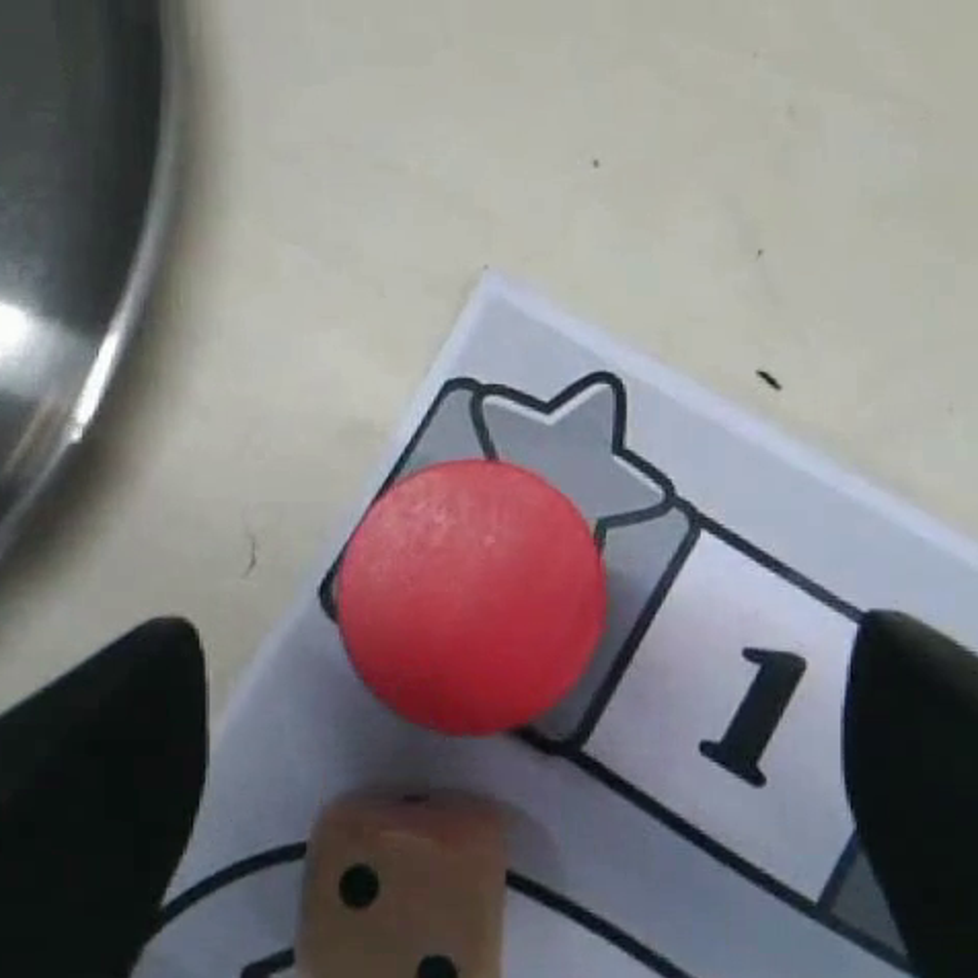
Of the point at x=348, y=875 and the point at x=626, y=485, the point at x=626, y=485 is lower.
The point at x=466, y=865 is 28 mm above the table.
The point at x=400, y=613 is 54 mm above the table.
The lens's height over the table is 181 mm.
